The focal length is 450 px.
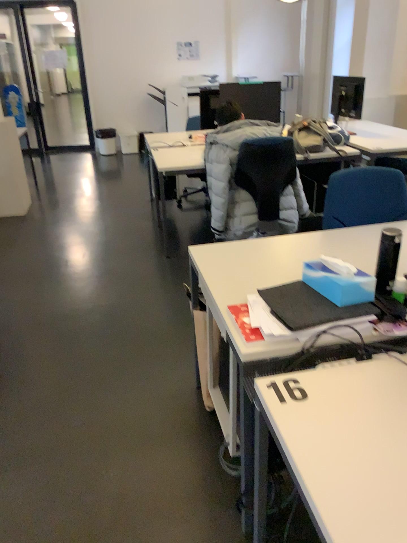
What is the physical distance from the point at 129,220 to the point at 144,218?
148 mm

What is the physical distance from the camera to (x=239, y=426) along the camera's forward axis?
1.46m

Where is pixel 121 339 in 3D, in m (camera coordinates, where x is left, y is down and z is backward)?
(0.47, 0.43, -2.61)

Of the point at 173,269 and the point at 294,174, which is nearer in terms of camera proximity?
the point at 294,174

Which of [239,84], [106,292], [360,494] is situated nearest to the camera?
[360,494]

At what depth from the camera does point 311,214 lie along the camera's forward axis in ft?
11.9

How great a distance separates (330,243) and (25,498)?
1.52m

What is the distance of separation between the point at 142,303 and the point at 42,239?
166 cm

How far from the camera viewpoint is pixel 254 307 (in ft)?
4.47

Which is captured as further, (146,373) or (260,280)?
(146,373)

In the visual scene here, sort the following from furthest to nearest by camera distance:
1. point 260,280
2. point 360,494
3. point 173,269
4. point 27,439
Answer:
point 173,269, point 27,439, point 260,280, point 360,494

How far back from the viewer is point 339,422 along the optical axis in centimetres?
97

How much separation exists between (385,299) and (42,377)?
68.7 inches

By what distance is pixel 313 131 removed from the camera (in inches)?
146

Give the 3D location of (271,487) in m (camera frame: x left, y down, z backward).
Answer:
(-0.24, 0.76, -1.54)

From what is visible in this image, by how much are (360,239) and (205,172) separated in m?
1.60

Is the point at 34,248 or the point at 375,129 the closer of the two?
the point at 34,248

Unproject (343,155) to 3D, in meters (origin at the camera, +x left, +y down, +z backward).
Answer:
(-1.17, -0.92, -3.76)

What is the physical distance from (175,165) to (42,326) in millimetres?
1582

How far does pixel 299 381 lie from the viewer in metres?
1.09

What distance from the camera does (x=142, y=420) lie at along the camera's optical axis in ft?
6.57

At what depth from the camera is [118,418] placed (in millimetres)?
2021

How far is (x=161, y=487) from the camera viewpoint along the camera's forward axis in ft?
5.52
